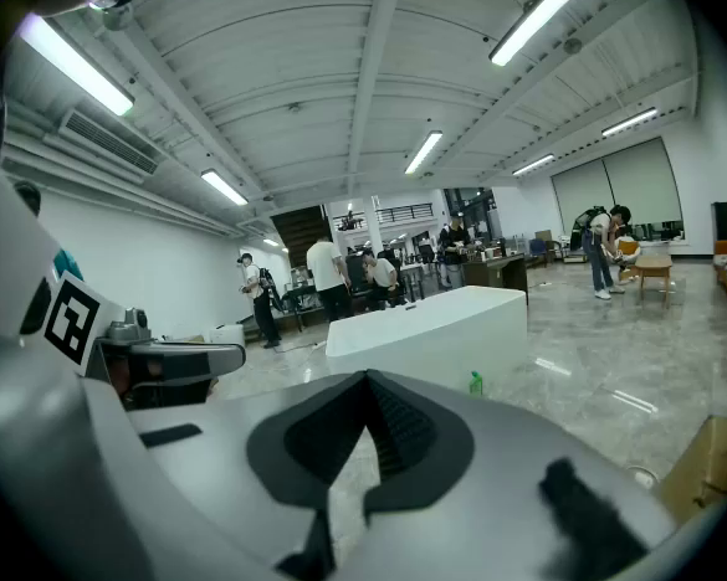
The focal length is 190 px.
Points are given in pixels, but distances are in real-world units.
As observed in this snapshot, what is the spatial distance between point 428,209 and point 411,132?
302.7 cm

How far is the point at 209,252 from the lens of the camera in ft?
11.153

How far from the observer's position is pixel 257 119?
149.2 cm

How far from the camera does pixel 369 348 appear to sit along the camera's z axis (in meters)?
1.018

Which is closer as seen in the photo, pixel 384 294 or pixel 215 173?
pixel 215 173

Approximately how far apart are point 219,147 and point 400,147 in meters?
2.827

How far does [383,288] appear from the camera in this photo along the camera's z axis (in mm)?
3266

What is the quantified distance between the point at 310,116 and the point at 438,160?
9.561 ft

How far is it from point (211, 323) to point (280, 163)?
3.286m

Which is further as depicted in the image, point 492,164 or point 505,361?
point 492,164

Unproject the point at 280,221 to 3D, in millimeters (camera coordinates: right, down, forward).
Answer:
(-2176, -1779, 4455)

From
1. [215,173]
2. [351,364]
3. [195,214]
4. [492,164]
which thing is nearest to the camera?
[351,364]

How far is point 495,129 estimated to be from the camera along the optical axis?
2.225 metres

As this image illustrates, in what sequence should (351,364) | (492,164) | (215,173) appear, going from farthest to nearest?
(492,164) > (215,173) > (351,364)

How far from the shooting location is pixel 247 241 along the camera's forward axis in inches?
185.45

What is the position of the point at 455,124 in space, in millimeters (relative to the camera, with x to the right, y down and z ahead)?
(1479, -2642, 2180)

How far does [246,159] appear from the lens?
214.5 centimetres

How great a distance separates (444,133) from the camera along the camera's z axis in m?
2.425

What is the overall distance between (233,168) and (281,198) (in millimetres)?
1821

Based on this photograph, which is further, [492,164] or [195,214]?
[492,164]

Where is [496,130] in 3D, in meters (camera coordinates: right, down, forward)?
(2.396, -2.835, 2.254)

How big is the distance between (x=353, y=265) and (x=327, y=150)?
250.6cm

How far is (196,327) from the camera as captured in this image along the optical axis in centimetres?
271.5
